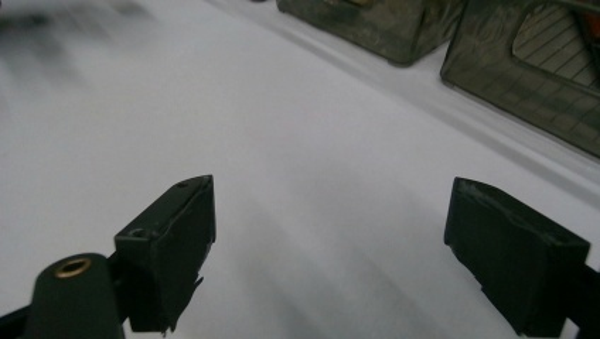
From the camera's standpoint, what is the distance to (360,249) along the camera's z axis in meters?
0.131

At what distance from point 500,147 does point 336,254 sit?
110 mm

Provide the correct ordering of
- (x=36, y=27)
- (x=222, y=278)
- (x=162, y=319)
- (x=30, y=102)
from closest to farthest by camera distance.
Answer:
1. (x=162, y=319)
2. (x=222, y=278)
3. (x=30, y=102)
4. (x=36, y=27)

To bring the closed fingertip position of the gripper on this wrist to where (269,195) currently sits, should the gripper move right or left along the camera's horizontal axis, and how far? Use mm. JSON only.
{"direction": "left", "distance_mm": 24}

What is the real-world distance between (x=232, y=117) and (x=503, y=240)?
15.7cm

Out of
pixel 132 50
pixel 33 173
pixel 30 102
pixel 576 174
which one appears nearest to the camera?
pixel 576 174

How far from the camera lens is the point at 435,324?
11.1cm

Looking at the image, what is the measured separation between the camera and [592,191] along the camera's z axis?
0.144 meters

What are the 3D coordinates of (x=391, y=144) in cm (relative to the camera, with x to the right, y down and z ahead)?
(5.0, -1.4, 16.9)

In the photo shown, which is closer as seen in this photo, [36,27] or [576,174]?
[576,174]

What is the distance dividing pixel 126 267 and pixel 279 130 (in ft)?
0.426

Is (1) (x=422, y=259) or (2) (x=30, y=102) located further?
(2) (x=30, y=102)

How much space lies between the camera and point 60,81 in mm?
232

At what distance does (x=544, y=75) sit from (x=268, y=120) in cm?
14.8

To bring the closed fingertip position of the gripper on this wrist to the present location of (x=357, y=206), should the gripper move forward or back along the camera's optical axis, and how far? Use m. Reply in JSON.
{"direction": "forward", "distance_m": 0.032}

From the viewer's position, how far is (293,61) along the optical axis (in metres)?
0.230

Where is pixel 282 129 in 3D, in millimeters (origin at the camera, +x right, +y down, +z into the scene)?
(-10, -24, 183)

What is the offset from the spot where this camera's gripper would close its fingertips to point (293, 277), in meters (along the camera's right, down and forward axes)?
(-0.011, 0.037, 0.013)

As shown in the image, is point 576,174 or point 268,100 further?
point 268,100

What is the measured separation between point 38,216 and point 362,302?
0.525ft

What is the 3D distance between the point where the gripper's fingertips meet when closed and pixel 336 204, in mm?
36

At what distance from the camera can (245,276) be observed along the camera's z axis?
0.415 ft

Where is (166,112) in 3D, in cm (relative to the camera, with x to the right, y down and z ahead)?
(-8.7, -3.7, 20.0)

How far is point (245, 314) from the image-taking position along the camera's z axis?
11.7 centimetres

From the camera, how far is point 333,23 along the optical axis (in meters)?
0.241

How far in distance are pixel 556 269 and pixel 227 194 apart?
128mm

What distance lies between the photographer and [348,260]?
12.8cm
